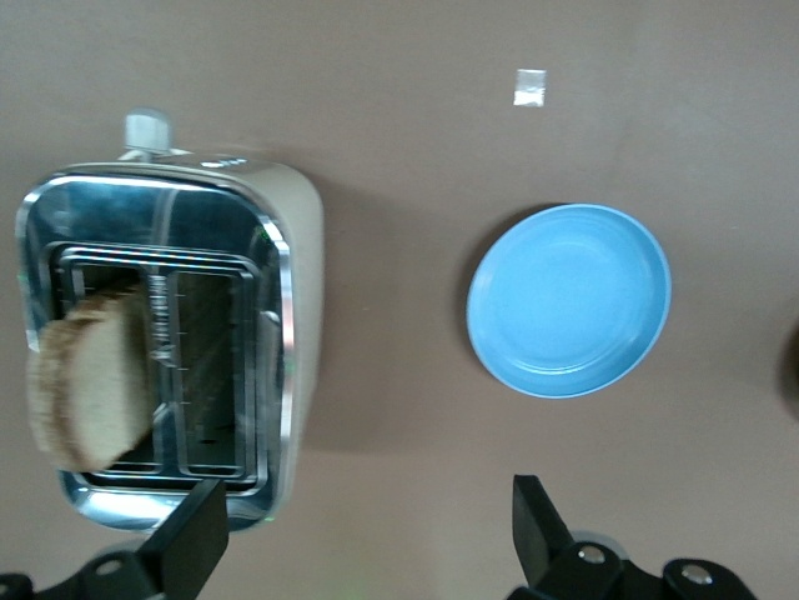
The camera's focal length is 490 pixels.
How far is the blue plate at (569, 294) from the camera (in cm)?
46.4
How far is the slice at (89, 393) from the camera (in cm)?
28.6
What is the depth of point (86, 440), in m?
0.266
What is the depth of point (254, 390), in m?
0.303
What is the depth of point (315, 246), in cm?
37.9
